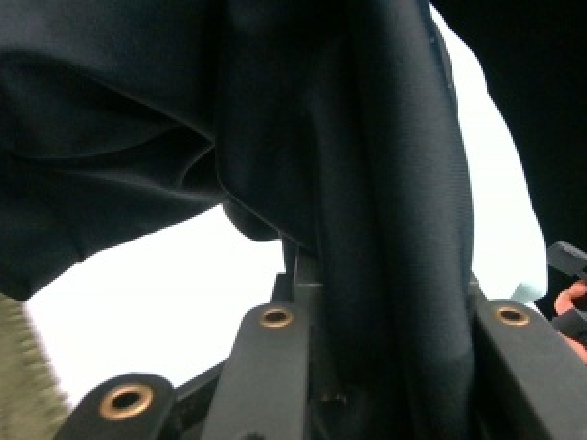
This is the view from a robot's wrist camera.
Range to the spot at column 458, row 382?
7 cm
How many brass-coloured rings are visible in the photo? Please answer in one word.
Three
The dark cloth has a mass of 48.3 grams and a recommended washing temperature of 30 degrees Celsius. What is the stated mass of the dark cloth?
48.3 grams
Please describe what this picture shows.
The picture shows a black gripper with a dark, folded cloth above a bright white surface, with part of a person's hand visible at the right edge.
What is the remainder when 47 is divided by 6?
The remainder is 5.
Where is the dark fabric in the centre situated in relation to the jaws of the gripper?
The dark fabric hangs between the jaws of the gripper.
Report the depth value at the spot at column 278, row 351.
7 cm
